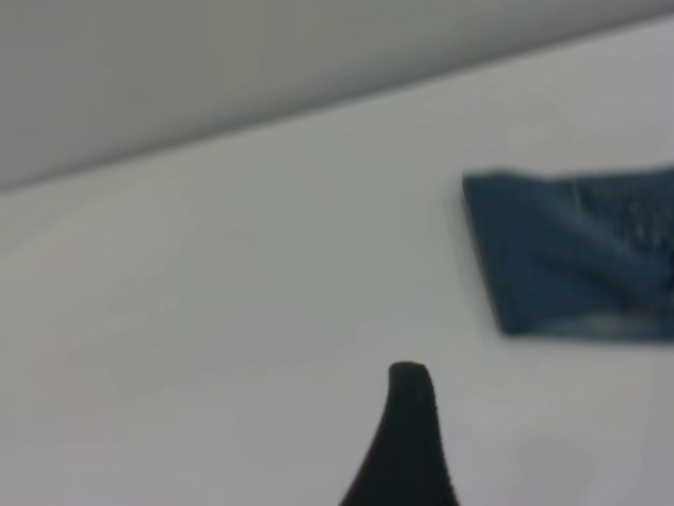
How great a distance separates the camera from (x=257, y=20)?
584 millimetres

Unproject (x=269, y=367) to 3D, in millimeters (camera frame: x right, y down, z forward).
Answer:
(-60, 86, 518)

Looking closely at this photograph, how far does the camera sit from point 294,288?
0.559 meters

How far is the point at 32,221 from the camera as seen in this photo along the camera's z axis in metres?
0.644

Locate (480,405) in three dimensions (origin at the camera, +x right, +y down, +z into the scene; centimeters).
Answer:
(9.9, 10.6, 47.2)

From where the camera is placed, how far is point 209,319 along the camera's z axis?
0.553 m

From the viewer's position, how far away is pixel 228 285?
0.571 metres

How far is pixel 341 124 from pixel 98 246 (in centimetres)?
26.8

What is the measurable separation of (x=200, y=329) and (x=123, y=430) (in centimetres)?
9.9

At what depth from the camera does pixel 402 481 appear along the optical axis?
8.6 centimetres

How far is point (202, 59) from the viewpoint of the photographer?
60.5cm

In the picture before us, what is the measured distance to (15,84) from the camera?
22.69 inches

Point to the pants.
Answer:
[574,258]

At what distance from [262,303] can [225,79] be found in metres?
0.230

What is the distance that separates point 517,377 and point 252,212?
0.288 meters
